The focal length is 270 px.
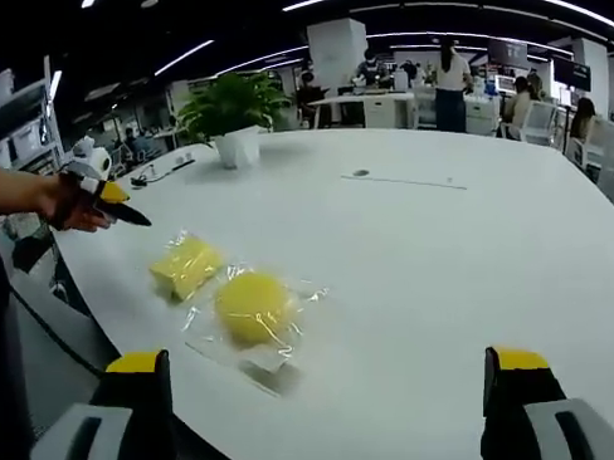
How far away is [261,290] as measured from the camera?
10.64 inches

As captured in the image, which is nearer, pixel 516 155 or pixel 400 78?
pixel 516 155

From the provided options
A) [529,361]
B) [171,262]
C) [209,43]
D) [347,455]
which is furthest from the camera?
[209,43]

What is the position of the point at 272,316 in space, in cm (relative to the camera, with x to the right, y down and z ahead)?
(-3.4, 8.3, 24.7)

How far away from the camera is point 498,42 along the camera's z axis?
1787 millimetres

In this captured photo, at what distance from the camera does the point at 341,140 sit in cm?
97.0

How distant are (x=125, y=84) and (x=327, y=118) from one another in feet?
15.604

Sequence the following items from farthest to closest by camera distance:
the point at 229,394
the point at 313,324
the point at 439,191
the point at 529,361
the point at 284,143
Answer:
the point at 284,143 > the point at 439,191 > the point at 313,324 > the point at 229,394 > the point at 529,361

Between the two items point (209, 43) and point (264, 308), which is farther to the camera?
point (209, 43)

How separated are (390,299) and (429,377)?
10.6cm

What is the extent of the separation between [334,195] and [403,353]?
0.375 meters

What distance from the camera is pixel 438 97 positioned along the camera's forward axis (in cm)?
223.0

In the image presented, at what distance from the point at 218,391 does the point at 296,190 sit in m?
0.463

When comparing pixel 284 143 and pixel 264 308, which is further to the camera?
pixel 284 143

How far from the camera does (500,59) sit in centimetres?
190.2

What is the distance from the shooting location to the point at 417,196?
48.2cm

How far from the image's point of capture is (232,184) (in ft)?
2.398

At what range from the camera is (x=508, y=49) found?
1.786m

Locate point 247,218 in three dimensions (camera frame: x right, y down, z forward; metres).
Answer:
(-0.119, -0.024, 0.519)

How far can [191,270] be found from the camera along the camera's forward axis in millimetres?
344

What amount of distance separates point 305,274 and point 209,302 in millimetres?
134

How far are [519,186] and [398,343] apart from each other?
19.59 inches

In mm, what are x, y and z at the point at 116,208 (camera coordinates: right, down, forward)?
(-258, -31, 289)
